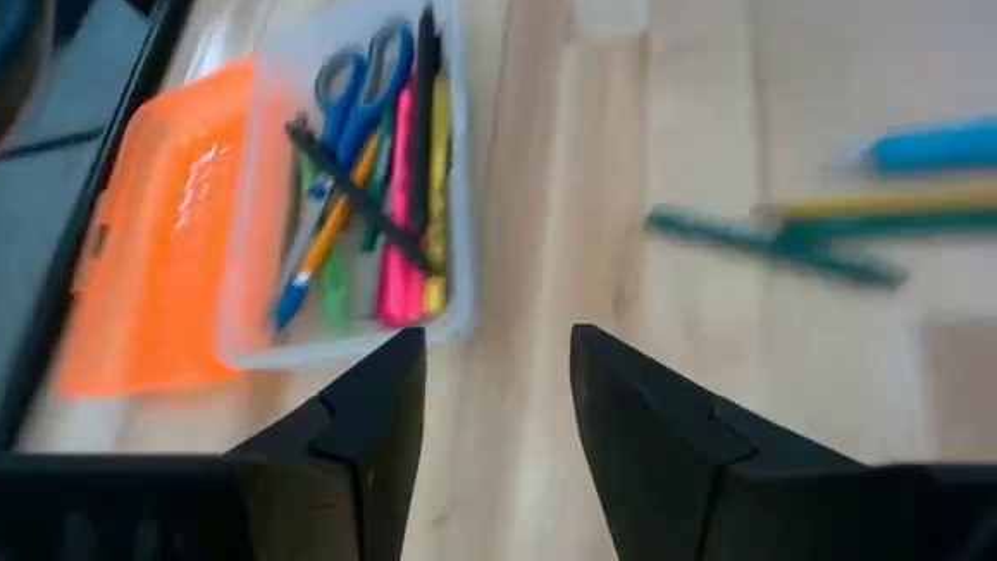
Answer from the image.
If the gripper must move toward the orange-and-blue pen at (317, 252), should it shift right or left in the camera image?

Left

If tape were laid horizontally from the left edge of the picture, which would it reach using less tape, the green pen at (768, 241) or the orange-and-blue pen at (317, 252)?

The orange-and-blue pen

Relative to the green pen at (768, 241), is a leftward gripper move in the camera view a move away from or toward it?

Away from

